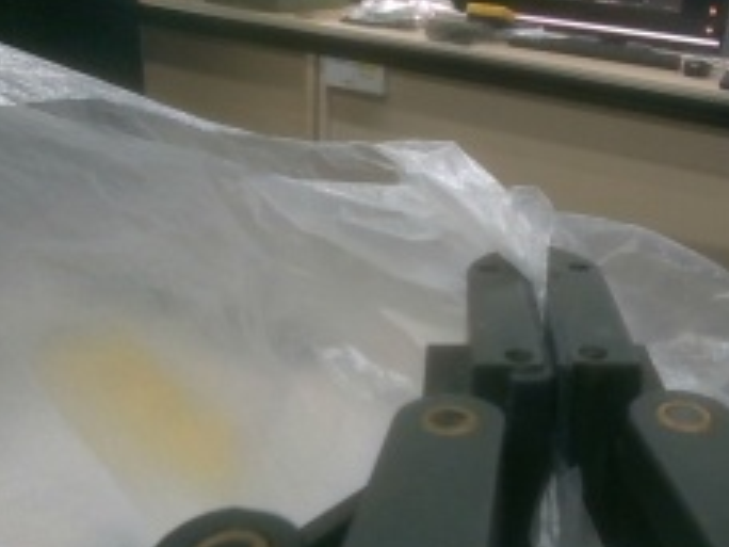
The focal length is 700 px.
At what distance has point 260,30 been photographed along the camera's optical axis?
5.587ft

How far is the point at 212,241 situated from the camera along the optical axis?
18.9 centimetres

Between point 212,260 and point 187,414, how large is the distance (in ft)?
0.140

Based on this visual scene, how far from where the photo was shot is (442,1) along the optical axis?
1979mm

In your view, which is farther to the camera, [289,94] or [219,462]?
[289,94]

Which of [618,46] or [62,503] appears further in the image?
[618,46]

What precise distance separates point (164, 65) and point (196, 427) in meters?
2.077

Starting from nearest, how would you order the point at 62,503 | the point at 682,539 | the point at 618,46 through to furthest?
1. the point at 682,539
2. the point at 62,503
3. the point at 618,46

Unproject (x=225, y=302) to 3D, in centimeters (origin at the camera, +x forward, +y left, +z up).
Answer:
(18.9, 3.5, -0.7)

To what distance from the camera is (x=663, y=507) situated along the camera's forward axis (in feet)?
0.200

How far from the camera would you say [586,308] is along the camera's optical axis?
9.4cm

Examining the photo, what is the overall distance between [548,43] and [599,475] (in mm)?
1796

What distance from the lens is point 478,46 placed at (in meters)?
1.696

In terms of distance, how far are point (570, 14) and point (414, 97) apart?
1.747 ft

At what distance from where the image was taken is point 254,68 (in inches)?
76.93

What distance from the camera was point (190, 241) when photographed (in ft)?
0.624

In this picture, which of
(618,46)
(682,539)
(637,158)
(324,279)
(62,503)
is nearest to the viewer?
(682,539)

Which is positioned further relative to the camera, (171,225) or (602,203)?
(602,203)

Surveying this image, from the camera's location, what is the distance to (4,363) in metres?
0.200

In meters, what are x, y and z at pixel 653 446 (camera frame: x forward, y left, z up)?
(0.065, -0.028, -0.017)

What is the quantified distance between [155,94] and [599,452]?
88.41 inches

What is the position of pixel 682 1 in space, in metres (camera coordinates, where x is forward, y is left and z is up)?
(1.702, -0.830, 0.713)

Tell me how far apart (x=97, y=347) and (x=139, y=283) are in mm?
21
